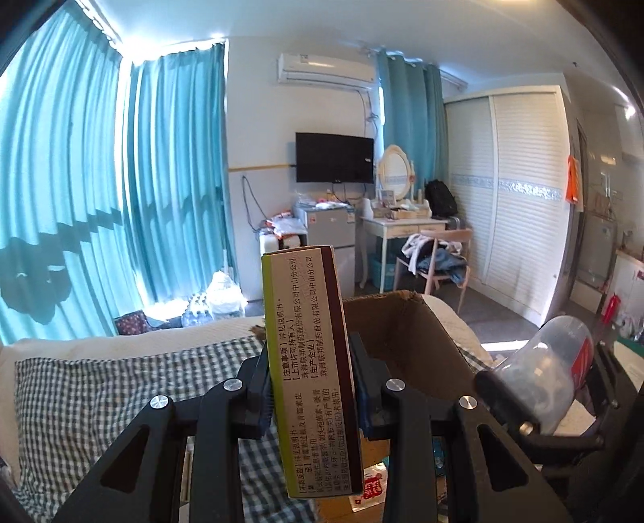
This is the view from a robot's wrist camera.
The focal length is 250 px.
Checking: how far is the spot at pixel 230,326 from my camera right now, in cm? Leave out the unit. 55.8
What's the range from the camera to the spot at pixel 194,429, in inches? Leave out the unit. 2.4
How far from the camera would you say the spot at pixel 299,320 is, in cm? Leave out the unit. 9.4
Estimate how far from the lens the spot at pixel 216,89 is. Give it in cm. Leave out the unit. 152.0
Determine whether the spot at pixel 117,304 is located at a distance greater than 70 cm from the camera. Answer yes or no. Yes
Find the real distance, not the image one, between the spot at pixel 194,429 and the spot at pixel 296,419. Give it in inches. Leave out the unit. 1.4
